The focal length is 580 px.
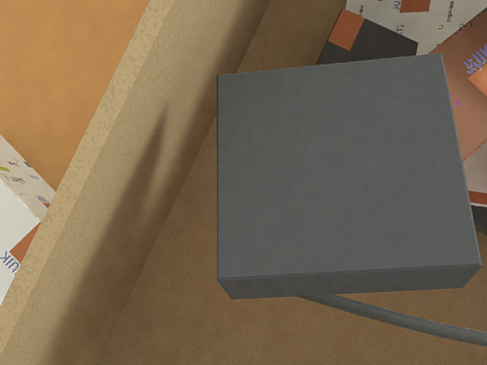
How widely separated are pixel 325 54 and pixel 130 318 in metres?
0.210

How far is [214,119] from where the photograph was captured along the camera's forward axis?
1.273 ft

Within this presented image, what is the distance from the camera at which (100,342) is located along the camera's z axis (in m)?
0.346

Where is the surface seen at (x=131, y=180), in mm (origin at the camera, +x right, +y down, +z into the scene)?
(-44, -1, 227)

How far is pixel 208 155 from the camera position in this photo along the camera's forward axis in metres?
0.387

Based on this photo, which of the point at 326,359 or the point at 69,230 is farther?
the point at 326,359

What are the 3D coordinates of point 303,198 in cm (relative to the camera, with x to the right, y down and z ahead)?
(2.0, 0.5, 19.1)

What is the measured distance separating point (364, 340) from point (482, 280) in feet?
0.285

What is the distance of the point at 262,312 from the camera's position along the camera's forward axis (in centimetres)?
38.0

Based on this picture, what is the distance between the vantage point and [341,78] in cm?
20.6

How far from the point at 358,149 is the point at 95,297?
14.4 cm

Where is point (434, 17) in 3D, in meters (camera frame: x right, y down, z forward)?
(0.113, -0.098, 0.343)

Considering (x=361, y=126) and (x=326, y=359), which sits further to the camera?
(x=326, y=359)

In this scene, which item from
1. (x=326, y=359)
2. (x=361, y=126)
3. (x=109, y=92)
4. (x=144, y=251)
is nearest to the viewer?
(x=109, y=92)

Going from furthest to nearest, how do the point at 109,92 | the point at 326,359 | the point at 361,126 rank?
the point at 326,359 > the point at 361,126 > the point at 109,92

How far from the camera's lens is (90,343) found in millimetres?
311

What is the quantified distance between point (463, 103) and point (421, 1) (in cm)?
13.1

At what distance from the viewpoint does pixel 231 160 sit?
20.0 centimetres

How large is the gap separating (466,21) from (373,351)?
0.699 feet

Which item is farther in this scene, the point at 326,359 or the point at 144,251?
the point at 326,359

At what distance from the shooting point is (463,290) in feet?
1.250

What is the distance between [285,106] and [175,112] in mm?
63

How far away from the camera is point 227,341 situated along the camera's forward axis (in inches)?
14.93
